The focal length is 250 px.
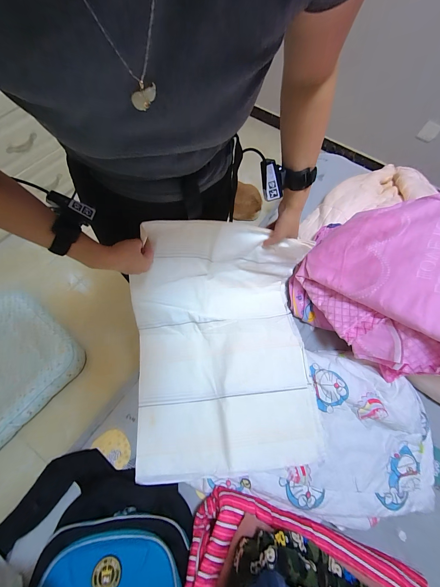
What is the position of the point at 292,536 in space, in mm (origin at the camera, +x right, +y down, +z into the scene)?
(131, 438, 446)

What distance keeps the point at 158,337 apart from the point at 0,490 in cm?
98.9

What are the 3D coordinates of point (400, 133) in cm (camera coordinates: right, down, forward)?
(142.2, -125.6, 194.4)

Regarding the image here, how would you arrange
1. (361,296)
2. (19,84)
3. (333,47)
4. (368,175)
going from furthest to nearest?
(368,175) > (361,296) > (333,47) > (19,84)

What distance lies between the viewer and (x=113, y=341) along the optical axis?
1.21 meters

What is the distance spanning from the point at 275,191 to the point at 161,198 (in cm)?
21.9

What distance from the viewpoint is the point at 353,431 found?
1.853 feet

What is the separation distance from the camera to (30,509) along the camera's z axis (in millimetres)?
521

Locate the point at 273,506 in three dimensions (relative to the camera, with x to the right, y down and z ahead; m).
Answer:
(0.114, 0.450, 0.522)

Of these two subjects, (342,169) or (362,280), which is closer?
(362,280)

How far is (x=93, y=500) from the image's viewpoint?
0.52m

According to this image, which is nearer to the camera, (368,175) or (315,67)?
(315,67)

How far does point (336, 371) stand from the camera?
601mm

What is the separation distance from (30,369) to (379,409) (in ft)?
4.18

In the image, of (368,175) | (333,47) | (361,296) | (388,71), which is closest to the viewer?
(333,47)

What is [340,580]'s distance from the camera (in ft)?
1.39

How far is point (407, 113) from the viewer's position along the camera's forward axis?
74.33 inches

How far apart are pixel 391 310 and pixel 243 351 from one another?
0.34 metres

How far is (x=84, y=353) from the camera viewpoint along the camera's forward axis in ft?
3.72

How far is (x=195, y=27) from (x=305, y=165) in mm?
315

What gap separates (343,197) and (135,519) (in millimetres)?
1043

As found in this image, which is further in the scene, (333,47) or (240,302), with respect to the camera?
(240,302)

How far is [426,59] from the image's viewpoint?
5.777ft
